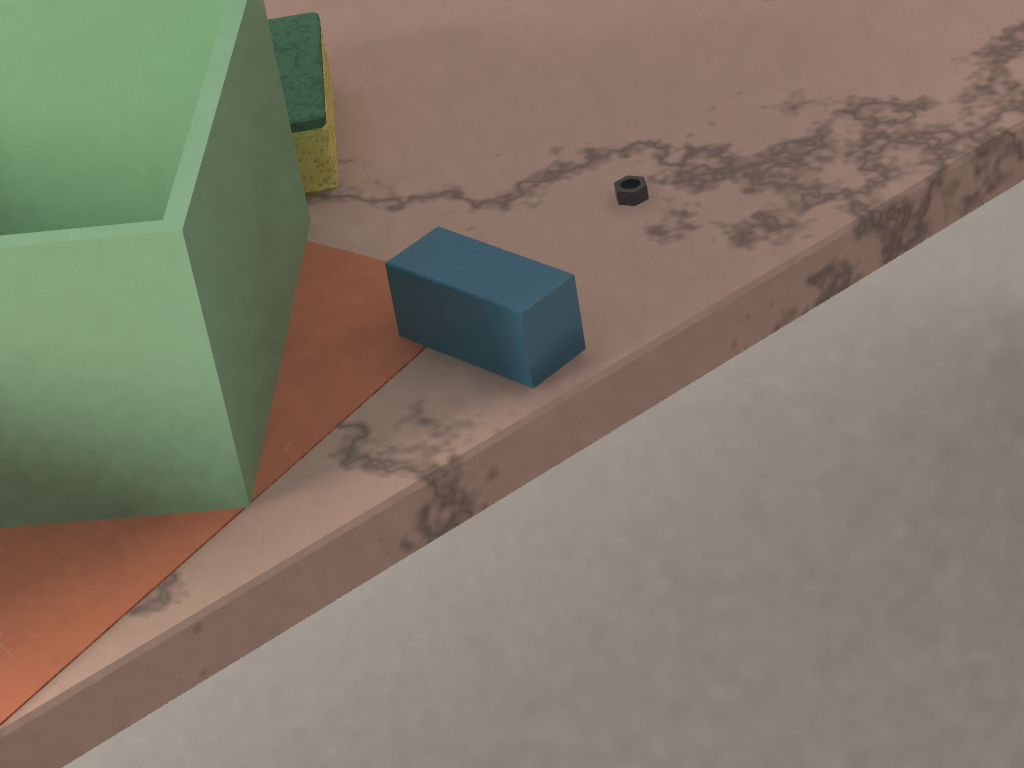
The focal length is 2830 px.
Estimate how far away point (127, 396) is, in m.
1.013
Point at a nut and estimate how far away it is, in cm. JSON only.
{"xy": [631, 190], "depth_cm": 117.4}
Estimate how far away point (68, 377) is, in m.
1.009
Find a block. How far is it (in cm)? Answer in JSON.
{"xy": [486, 306], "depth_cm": 106.7}
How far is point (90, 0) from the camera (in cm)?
113.8
